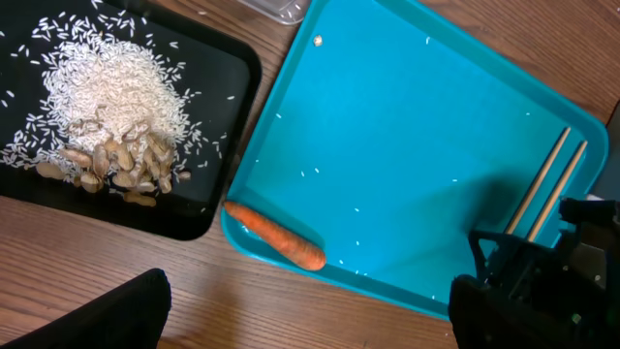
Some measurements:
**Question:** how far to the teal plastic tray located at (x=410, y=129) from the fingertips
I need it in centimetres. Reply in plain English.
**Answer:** About 28.3 cm.

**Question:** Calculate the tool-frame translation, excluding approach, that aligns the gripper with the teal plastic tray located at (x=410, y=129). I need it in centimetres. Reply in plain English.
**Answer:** It's 10.8 cm to the right and 3.3 cm down in the gripper's frame.

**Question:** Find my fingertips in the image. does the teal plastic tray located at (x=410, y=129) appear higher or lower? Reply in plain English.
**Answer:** The teal plastic tray located at (x=410, y=129) is higher in the image.

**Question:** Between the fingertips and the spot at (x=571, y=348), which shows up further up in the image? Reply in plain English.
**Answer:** The fingertips are further up in the image.

